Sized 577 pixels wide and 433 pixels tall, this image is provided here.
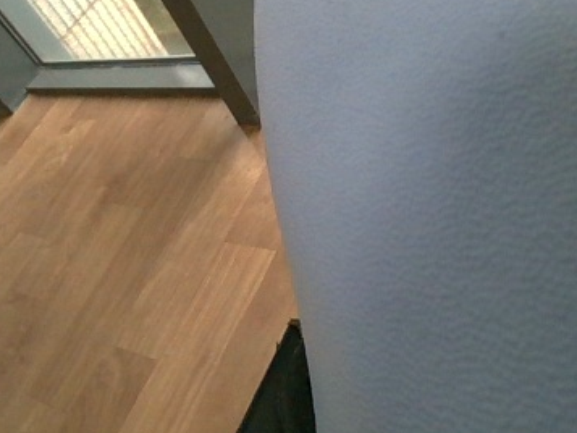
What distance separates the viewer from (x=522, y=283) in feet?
0.203

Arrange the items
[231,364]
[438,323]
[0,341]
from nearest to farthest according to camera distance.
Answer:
[438,323]
[231,364]
[0,341]

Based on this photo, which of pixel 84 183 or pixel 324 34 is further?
pixel 84 183

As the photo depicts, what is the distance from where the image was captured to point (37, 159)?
4.598 feet

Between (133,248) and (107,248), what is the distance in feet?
0.190

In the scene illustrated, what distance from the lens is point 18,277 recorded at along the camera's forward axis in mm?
1151

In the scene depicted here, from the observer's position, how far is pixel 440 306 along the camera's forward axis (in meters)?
0.064

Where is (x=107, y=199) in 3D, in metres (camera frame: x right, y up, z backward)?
(-0.339, 0.032, -1.196)

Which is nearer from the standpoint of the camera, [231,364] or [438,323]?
[438,323]

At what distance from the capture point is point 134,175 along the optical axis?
3.986 ft

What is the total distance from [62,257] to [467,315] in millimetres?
1157

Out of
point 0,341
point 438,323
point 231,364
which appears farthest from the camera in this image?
point 0,341

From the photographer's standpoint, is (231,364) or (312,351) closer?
(312,351)

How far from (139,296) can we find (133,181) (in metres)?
0.285

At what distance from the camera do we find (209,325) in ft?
2.974

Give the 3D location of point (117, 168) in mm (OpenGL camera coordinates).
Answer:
(-337, 94, -1253)

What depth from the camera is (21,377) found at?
3.249 ft

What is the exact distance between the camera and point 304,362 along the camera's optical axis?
0.249 feet

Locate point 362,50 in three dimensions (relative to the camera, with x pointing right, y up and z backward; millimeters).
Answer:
(8, 17, -67)

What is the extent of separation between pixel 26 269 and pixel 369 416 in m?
1.195

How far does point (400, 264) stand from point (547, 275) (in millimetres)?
14

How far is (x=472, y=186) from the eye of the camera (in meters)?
0.064

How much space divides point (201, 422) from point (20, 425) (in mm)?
309
